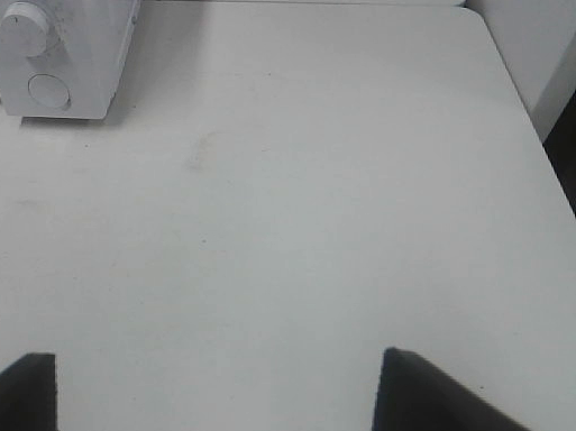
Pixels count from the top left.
You're trying to reach the round button at (48, 89). Move left or right? Answer in a sentence.
=> The side of the gripper that the round button at (48, 89) is on is the left.
Vertically, in the tool's frame, how far is it from the tool tip's line to the round button at (48, 89)? Answer in a sentence.
=> The tool-frame vertical offset from the gripper line to the round button at (48, 89) comes out to 1.0 in up.
Camera-to-round button at (48, 89) range? Tell me briefly.
=> The depth of the round button at (48, 89) is 19.3 in.
